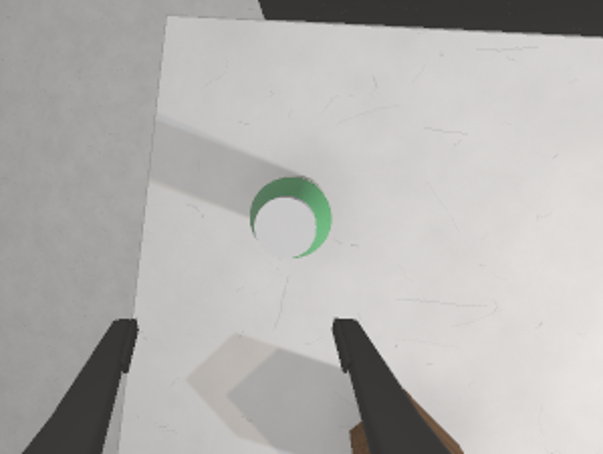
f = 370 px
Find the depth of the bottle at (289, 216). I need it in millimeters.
183
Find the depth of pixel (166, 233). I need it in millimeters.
313
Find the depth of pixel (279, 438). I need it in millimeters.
338
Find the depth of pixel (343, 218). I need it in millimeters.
307
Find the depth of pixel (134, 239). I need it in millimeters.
937
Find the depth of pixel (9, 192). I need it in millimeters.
926
